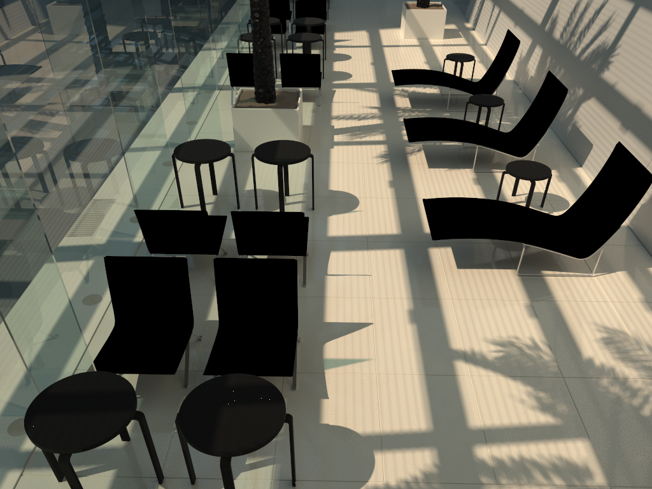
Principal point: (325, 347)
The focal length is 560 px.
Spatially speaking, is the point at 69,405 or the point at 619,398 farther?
the point at 619,398

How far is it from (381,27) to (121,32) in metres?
11.9

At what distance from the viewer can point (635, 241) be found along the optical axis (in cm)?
664

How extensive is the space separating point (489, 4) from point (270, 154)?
10.8 m

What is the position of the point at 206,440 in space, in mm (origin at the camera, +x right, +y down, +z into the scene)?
(-722, 563, 3357)

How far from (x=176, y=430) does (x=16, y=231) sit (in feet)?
6.07

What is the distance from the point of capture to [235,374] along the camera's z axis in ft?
12.4

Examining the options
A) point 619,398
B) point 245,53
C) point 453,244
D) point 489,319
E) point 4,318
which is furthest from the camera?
point 245,53

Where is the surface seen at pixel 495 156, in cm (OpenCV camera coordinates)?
(260, -294, 853)

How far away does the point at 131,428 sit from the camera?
4422mm

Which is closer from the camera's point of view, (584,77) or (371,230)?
(371,230)

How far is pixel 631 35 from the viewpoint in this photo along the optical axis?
298 inches

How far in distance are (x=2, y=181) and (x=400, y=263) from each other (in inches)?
161

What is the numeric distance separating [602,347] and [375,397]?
2270 mm

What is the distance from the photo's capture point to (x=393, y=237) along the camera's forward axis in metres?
6.69

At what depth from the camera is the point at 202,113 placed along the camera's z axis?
843 centimetres

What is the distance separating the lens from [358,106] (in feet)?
33.5

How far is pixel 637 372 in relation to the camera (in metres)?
4.94

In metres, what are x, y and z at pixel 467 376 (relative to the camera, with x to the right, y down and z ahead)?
(1.25, 0.25, 4.89)

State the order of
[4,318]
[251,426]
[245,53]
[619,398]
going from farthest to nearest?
[245,53] > [619,398] > [4,318] > [251,426]

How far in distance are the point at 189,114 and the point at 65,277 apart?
188 inches

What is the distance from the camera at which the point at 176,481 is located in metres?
4.06

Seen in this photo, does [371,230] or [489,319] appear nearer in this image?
[489,319]
